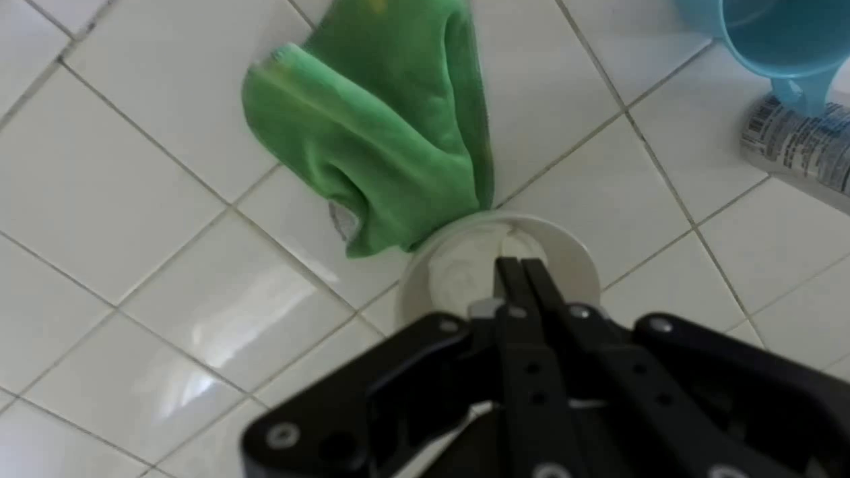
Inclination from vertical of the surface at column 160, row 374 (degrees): 90
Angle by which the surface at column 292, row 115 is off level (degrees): 30
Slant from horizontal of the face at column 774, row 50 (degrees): 78
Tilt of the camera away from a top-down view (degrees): 29
